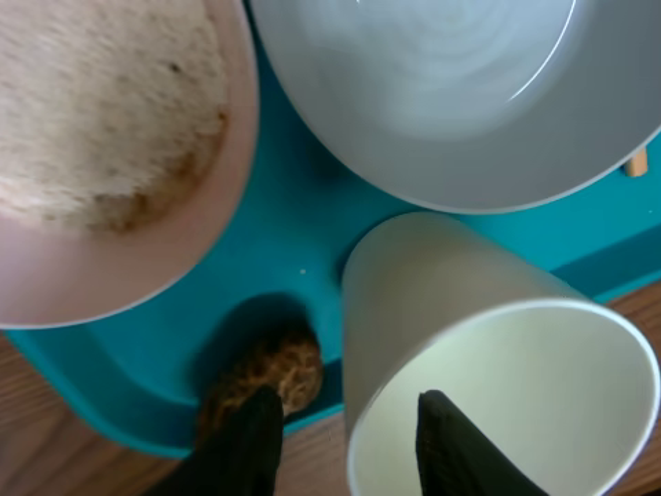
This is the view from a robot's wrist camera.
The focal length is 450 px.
Along the camera's viewing axis, the spot at pixel (141, 281) is 12.6 cm out.
The distance between the lens and the spot at pixel (632, 94) is 12.3 cm.
Weighing the spot at pixel (496, 425) against the spot at pixel (146, 459) for camera distance, the nearer is the spot at pixel (496, 425).
The vector from the spot at pixel (632, 94) to the spot at pixel (50, 429) has a length of 24.8 cm.
In this image, the depth of the spot at pixel (152, 217) is roughly 14.0 cm.
The segment joining the spot at pixel (152, 217) and the spot at pixel (496, 425) has a length of 12.4 cm.
